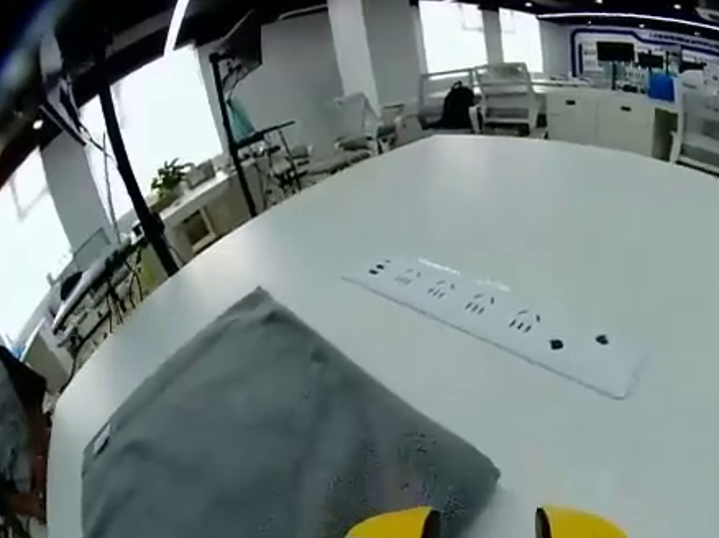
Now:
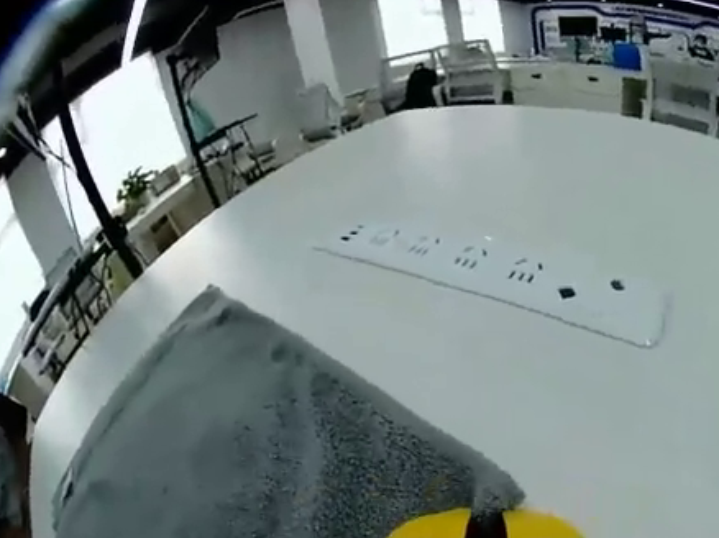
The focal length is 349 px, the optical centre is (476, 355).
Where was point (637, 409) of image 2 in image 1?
[599, 451]
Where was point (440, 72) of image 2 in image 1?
[477, 92]
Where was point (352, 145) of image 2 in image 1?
[384, 170]
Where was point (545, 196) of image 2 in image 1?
[555, 245]
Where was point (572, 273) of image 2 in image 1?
[562, 327]
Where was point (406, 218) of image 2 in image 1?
[428, 258]
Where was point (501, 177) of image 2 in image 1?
[518, 223]
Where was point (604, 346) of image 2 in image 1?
[581, 395]
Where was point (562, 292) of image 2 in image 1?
[552, 343]
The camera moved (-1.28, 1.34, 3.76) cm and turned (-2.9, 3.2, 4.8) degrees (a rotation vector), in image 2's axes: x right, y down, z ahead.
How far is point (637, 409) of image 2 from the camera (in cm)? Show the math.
In image 1: (599, 451)
Lens distortion: too large to triangulate
Estimated depth ≈ 14.6 cm
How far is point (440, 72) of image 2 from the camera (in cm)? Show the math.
In image 1: (477, 92)
Lens distortion: too large to triangulate
Estimated depth ≈ 194.8 cm
